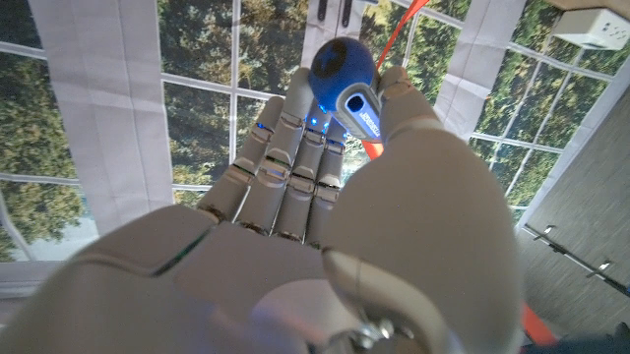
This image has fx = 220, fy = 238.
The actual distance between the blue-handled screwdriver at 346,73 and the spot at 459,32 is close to 53.5 cm.
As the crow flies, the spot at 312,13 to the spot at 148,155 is 39.3 cm.
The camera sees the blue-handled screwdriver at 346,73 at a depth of 9.9 cm.
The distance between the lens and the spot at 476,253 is 4.6 cm.
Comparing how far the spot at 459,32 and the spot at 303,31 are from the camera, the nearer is the spot at 303,31.
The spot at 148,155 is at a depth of 42.4 cm.
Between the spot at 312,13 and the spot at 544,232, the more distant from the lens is the spot at 544,232.
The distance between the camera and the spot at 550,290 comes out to 156.7 cm.
